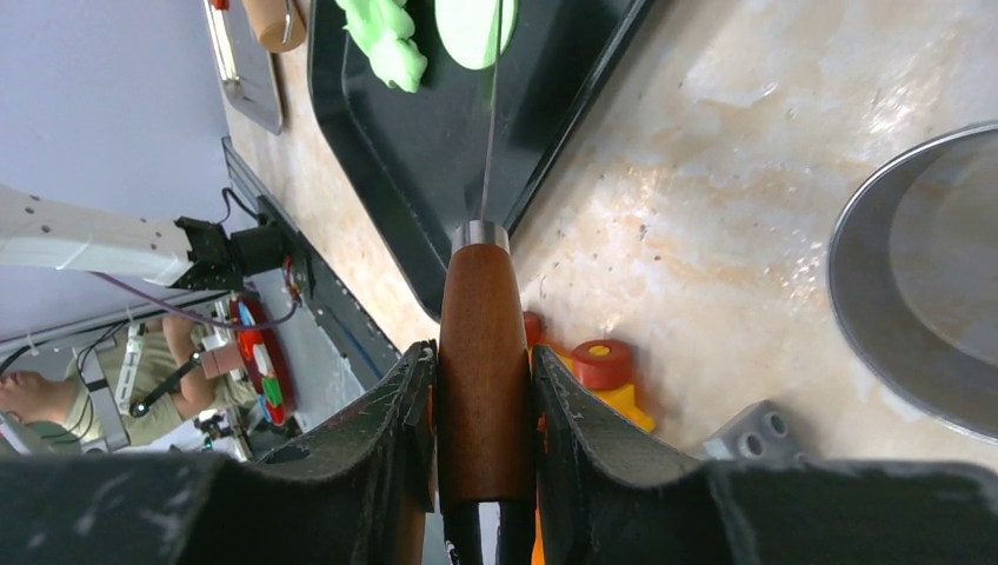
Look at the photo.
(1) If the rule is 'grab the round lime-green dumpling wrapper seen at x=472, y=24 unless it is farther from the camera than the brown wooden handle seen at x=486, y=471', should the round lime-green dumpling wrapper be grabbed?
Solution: No.
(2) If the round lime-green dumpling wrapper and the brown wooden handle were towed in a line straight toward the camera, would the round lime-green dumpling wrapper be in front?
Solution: No.
